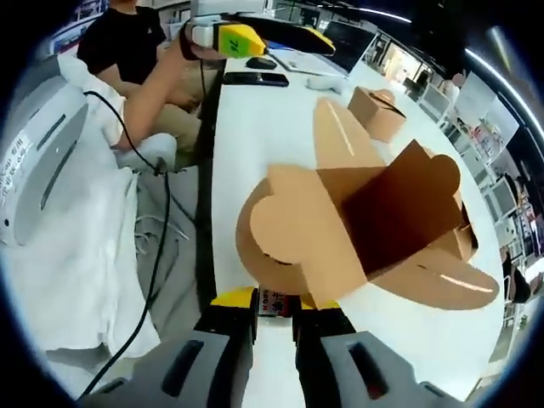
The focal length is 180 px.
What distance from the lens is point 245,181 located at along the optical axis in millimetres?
224

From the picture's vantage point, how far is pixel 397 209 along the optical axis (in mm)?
156

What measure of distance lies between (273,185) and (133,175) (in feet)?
1.092

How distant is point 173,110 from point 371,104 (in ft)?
2.257

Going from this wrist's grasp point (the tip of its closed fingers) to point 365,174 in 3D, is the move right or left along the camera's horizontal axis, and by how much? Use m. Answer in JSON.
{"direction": "right", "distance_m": 0.080}

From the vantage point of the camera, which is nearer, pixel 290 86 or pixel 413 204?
pixel 413 204

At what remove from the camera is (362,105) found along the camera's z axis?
0.300 m

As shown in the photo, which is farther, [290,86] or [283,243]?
[290,86]

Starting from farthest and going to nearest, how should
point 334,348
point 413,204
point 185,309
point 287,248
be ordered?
point 185,309
point 413,204
point 287,248
point 334,348

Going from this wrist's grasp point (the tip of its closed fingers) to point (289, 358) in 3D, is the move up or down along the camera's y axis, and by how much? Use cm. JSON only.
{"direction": "down", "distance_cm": 9.7}

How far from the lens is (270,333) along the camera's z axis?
0.466 ft

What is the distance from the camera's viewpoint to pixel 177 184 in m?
0.315

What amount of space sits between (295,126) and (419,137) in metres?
0.491

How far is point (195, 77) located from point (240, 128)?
64.0 centimetres

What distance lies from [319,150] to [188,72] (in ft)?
2.762

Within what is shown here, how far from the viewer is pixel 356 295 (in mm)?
172

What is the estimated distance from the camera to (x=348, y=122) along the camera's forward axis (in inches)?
6.59

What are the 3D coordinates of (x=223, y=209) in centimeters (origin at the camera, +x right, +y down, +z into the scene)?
(-5.9, 0.5, 20.0)

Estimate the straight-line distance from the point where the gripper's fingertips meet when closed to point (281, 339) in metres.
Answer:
0.078

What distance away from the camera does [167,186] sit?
0.305 m

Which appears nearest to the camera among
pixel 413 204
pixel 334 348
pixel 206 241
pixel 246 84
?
pixel 334 348

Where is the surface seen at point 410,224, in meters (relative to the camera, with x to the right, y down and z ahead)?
(0.136, 0.020, 0.142)

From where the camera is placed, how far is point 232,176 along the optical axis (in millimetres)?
225

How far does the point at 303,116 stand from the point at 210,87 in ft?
2.016

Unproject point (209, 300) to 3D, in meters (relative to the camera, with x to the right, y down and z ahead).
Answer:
(-0.103, 0.150, 0.240)

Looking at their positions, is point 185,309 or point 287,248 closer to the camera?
point 287,248

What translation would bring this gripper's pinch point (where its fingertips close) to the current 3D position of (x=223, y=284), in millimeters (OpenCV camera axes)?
(-62, 23, 32)
